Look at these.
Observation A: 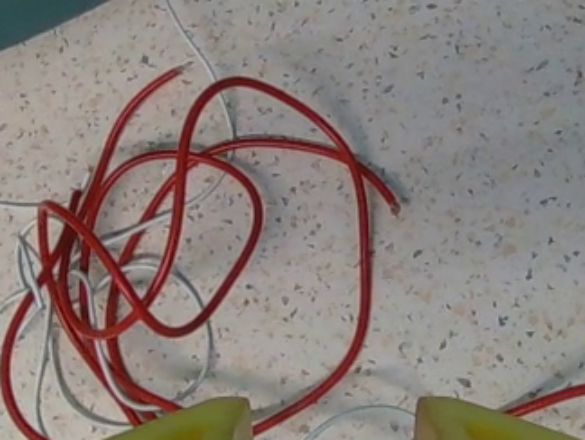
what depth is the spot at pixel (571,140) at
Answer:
0.227 m.
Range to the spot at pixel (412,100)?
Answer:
0.245 m.
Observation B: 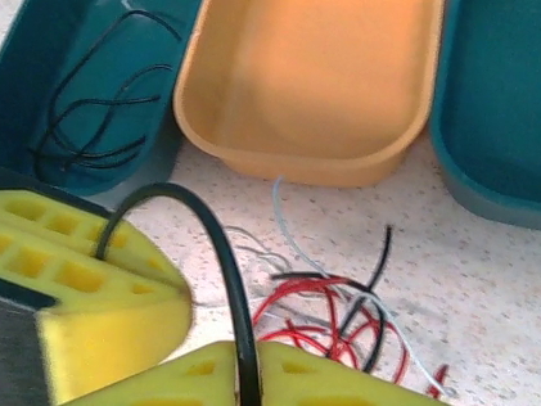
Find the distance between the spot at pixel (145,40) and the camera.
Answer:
0.439 m.
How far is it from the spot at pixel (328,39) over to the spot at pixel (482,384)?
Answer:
0.266 m.
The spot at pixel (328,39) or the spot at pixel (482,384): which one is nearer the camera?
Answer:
The spot at pixel (482,384).
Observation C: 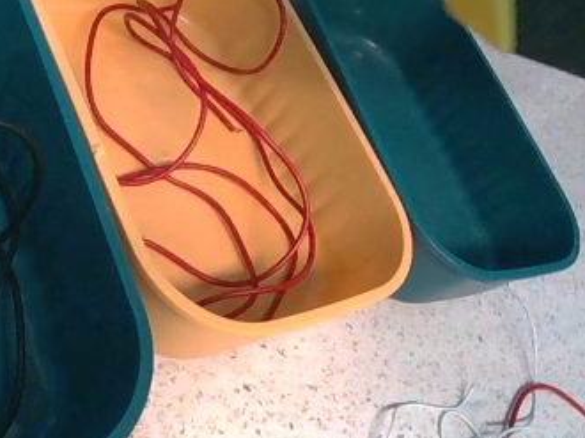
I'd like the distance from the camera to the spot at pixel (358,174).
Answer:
0.379 m.
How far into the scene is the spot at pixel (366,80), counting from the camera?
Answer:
0.533 m.
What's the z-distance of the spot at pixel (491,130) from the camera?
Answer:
0.509 m.
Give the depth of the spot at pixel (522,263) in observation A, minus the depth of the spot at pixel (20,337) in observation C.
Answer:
-0.041 m.
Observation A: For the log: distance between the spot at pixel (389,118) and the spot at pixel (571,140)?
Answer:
0.061 m.
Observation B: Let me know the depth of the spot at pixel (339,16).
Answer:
0.404 m.
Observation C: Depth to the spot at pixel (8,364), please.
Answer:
0.268 m.
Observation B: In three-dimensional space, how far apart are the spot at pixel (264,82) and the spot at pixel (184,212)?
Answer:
0.121 m.
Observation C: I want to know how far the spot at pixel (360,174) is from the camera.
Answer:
0.378 m.
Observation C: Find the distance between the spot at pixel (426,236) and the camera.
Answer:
0.367 m.
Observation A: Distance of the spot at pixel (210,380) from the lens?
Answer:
0.251 m.
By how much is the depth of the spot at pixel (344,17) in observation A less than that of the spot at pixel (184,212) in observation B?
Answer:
0.119 m.
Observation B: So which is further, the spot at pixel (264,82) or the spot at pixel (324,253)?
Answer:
The spot at pixel (264,82).
